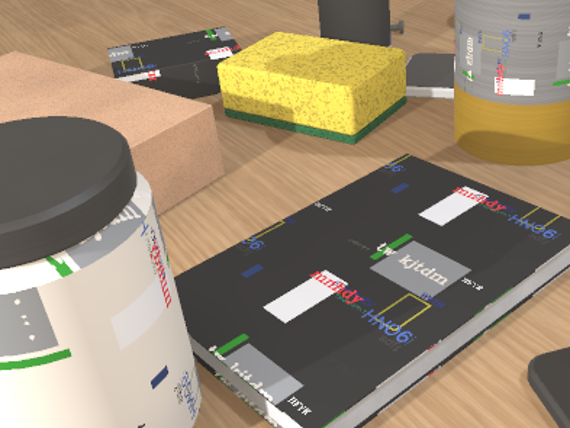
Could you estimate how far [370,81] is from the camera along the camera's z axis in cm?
49.7

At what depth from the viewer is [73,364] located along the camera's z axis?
24.4cm

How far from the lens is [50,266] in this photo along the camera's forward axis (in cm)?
22.9

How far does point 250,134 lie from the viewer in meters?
0.533

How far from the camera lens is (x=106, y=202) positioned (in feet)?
0.777

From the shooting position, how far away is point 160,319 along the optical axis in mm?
266

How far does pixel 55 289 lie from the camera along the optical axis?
0.229 meters

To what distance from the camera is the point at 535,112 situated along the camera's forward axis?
433 mm

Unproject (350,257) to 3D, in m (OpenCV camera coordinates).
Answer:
(0.032, 0.021, 0.366)

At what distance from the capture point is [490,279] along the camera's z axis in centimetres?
33.8
